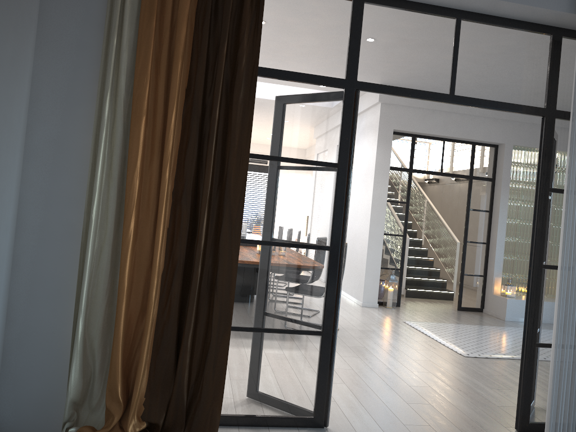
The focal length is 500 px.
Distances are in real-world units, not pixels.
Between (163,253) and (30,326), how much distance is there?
0.77 m

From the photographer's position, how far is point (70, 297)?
261 cm

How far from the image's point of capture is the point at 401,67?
3.16 metres

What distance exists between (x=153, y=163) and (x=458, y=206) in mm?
10444

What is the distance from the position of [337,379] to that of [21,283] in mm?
2480

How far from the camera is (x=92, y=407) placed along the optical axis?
8.45 ft

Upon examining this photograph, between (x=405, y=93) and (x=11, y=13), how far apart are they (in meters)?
2.19

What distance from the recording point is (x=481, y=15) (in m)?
3.24

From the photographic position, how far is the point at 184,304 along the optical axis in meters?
2.62

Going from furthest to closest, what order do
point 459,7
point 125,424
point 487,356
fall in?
point 487,356 > point 459,7 > point 125,424

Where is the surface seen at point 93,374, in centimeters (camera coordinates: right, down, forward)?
(-101, 89, 258)

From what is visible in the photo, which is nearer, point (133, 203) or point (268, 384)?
point (133, 203)

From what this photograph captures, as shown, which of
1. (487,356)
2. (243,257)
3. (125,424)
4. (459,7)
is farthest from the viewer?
(487,356)

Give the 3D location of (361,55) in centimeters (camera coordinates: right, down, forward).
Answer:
(46, -92, 311)

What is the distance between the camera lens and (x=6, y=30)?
221 centimetres

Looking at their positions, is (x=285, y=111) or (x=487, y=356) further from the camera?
(x=487, y=356)

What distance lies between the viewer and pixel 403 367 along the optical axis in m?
4.50

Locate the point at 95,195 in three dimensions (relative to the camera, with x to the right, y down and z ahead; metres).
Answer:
(-0.97, -0.04, 2.51)

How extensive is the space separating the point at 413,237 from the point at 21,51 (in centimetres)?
919

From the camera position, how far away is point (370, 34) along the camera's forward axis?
123 inches

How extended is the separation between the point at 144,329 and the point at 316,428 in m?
1.27

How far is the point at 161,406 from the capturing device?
2541 millimetres
